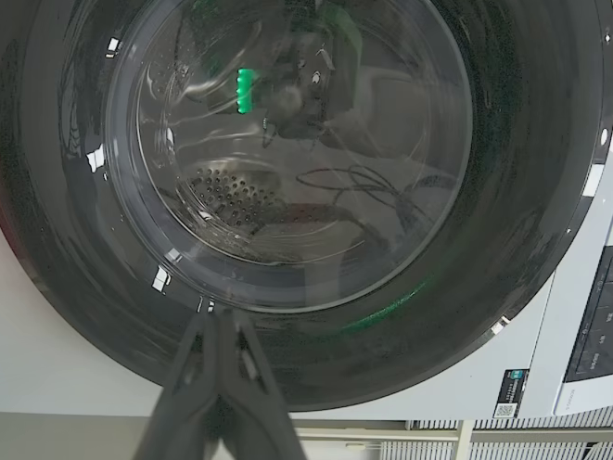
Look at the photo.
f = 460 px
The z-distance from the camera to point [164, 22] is 13 inches.
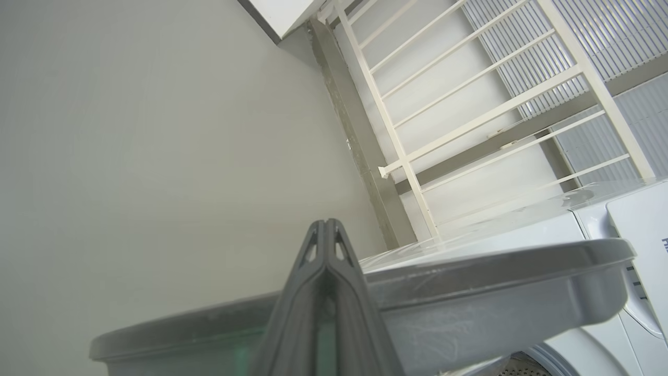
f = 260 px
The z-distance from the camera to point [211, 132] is 27 inches.
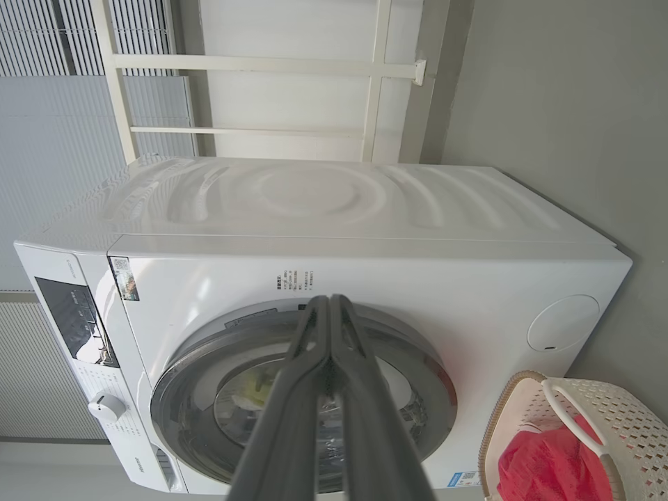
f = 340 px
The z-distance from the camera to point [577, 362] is 21 inches.
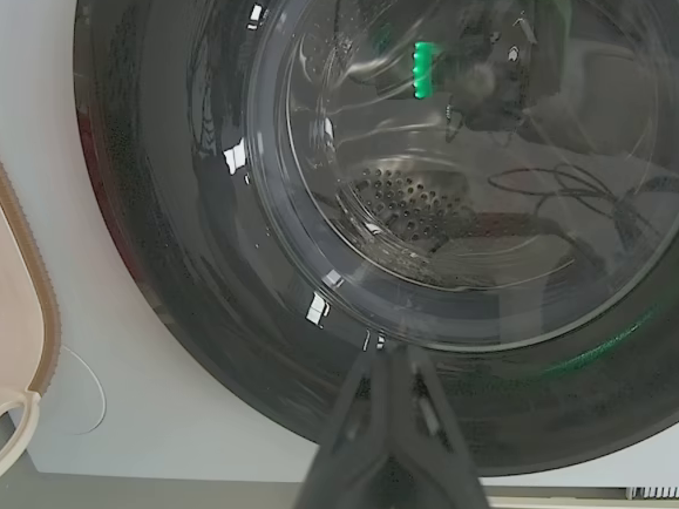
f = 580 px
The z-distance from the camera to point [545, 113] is 13 inches.
